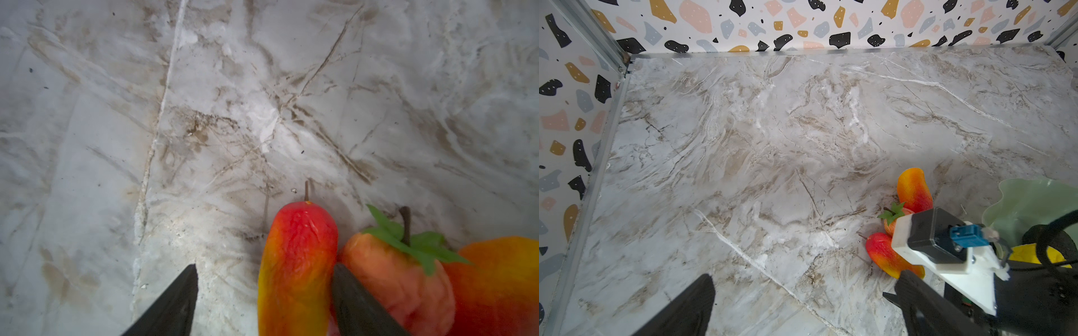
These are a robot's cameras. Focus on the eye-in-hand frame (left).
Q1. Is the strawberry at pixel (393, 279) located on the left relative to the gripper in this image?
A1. no

